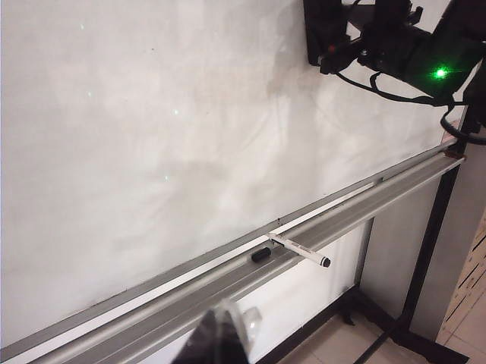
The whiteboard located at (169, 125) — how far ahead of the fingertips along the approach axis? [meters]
0.314 m
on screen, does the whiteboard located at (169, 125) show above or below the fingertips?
above
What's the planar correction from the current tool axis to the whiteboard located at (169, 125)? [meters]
0.086 m to the left and 0.055 m down
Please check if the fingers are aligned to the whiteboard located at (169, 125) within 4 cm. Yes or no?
no
